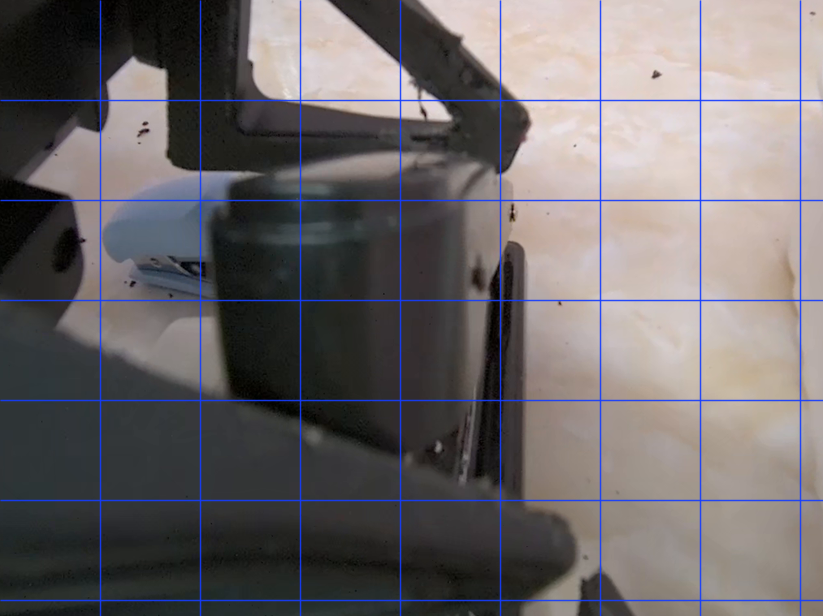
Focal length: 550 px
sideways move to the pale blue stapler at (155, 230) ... 10.1 cm left.
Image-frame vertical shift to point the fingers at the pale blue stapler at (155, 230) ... Up.
